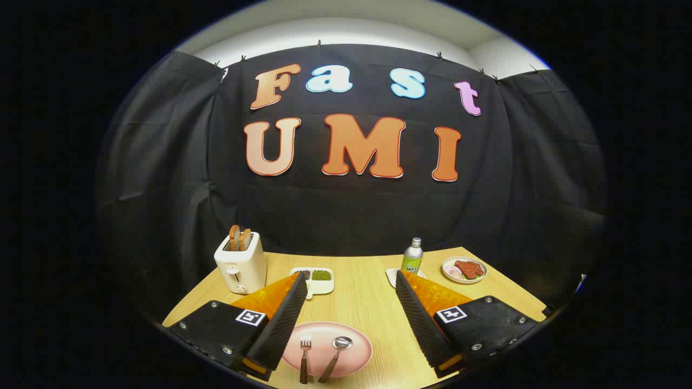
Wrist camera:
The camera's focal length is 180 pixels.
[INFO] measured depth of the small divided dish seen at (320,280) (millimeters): 519
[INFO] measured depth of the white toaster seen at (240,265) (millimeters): 377
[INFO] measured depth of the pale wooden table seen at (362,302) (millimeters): 434
